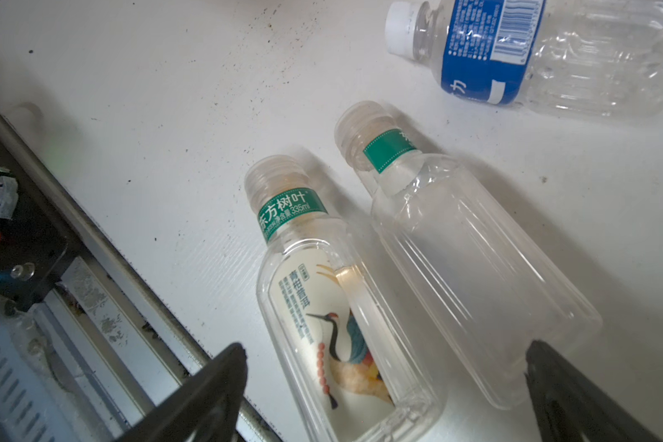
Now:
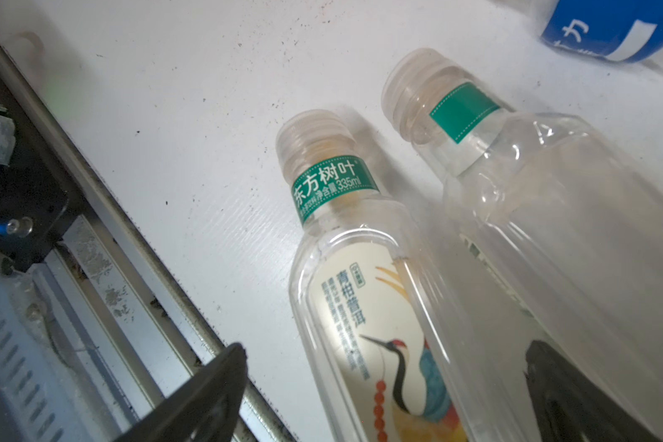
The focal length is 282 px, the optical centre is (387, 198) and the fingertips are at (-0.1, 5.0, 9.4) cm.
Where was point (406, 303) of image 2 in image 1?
[337, 287]
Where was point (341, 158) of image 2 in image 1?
[294, 190]
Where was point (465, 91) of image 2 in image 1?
[390, 134]
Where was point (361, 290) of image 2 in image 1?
[306, 282]
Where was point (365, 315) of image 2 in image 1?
[310, 299]
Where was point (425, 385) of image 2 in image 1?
[350, 340]
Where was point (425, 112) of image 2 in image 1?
[358, 150]
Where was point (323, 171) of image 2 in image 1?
[280, 201]
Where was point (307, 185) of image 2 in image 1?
[268, 213]
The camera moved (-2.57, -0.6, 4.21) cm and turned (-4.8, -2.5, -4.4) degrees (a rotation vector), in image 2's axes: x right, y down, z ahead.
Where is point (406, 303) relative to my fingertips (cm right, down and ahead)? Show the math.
Match in image 1: (337, 287)
Lens distortion: small
With the camera's turn undone = (337, 287) rotated by (4.8, 2.5, 4.4) degrees = (345, 258)
Disparity in x = 345 - 406 = -61 px
Pixels from centre = 345 - 387 = -42 px
Depth = (focal length × move right - pixels from centre × move ahead) / disparity = (282 × (-2.57) - (-42) × 4.21) / (-61) = (-724.74 - (-176.82)) / (-61) = -547.92 / (-61) = 9.0 cm
Right of the camera ≈ 0.6 cm
Down from the camera ≈ 3.1 cm
Offset = (right, down, depth) - fingertips = (0.6, 3.1, 9.0) - (-0.1, 5.0, 9.4) = (0.7, -1.9, -0.4) cm
Would the fingertips close on that exact spot? no
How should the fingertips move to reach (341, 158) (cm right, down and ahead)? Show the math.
Match in image 1: (294, 190)
Lens distortion: small
With the camera's turn undone = (294, 190) rotated by (4.8, 2.5, 4.4) degrees = (309, 160)
Disparity in x = 309 - 341 = -32 px
Pixels from centre = 309 - 387 = -78 px
Depth = (focal length × move right - pixels from centre × move ahead) / disparity = (282 × (-2.57) - (-78) × 4.21) / (-32) = (-724.74 - (-328.38)) / (-32) = -396.36 / (-32) = 12.4 cm
Right of the camera ≈ -2.0 cm
Down from the camera ≈ -1.6 cm
Offset = (right, down, depth) - fingertips = (-2.0, -1.6, 12.4) - (-0.1, 5.0, 9.4) = (-1.9, -6.6, 3.0) cm
Would the fingertips close on that exact spot? no
